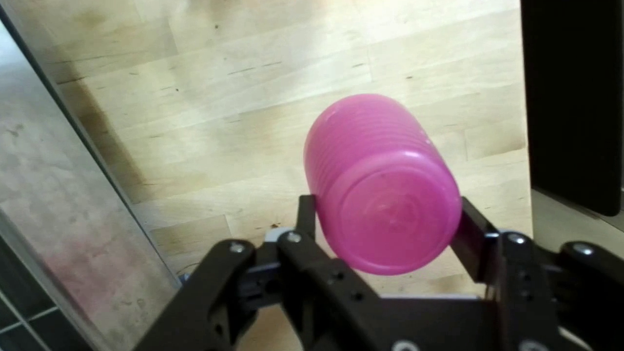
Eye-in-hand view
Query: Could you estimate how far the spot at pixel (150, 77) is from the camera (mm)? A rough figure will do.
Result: about 243mm
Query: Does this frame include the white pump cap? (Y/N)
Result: N
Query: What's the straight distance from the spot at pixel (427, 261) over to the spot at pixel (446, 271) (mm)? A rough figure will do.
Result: about 162mm
